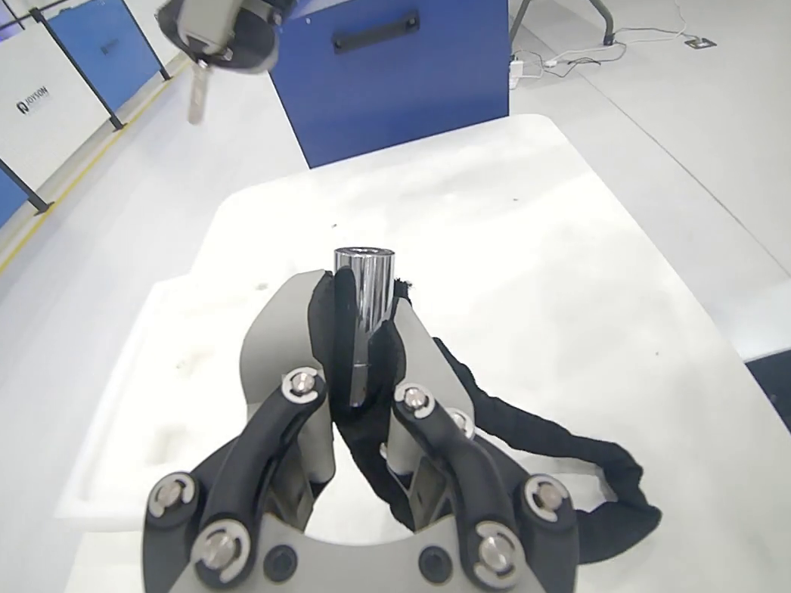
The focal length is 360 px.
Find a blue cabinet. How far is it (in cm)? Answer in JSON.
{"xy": [390, 54], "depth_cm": 58.2}
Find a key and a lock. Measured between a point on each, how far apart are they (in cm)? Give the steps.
Key: at (199, 94), depth ≈ 17.6 cm
Lock: at (364, 283), depth ≈ 11.1 cm
Gap in the image plane ≈ 12.8 cm
Depth gap = 17.6 - 11.1 = 6.5 cm
Total distance = √(gap in the image plane² + depth gap²) = √(12.8² + 6.5²) = 14.4 cm
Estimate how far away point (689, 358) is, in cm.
28.6
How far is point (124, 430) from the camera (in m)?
0.356
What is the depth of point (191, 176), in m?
2.334
